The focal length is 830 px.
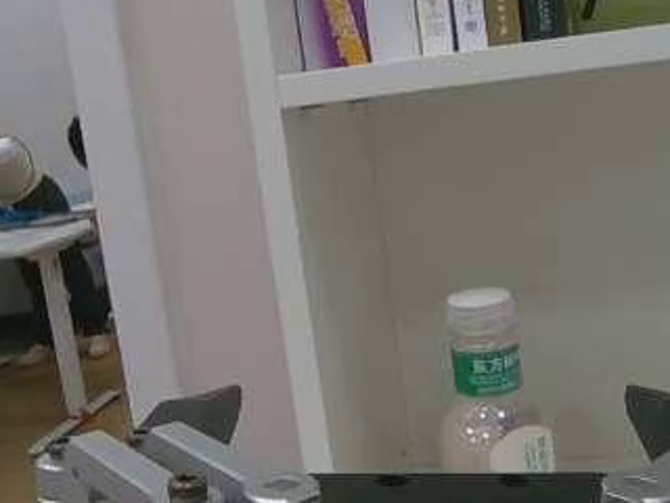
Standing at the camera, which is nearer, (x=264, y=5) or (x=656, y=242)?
(x=264, y=5)

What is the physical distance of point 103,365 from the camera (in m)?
3.905

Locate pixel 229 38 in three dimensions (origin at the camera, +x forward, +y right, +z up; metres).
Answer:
(0.715, -0.091, 0.185)

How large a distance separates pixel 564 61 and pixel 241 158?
1.227 ft

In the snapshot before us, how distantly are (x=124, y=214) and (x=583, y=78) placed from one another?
1.374 feet

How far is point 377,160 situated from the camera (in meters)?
0.694

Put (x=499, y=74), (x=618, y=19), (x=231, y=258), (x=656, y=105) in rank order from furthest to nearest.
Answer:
(x=231, y=258)
(x=656, y=105)
(x=618, y=19)
(x=499, y=74)

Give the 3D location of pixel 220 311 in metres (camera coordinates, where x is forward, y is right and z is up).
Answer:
(0.769, -0.103, -0.054)

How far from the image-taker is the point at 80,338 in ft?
14.061

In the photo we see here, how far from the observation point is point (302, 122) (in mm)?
497

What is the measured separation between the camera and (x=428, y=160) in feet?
2.246

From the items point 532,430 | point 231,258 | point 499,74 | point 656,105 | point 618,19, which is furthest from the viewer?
point 231,258

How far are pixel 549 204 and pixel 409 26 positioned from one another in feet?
0.802

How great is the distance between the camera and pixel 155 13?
726 millimetres

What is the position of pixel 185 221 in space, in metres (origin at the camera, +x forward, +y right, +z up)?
(0.760, -0.135, 0.028)

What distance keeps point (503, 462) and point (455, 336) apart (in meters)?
0.077

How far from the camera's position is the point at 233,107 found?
0.727m

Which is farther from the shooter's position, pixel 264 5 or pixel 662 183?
pixel 662 183

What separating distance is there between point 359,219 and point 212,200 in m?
0.178

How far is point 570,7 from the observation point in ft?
1.708

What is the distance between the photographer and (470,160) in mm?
676

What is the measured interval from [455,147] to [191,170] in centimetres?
23.9
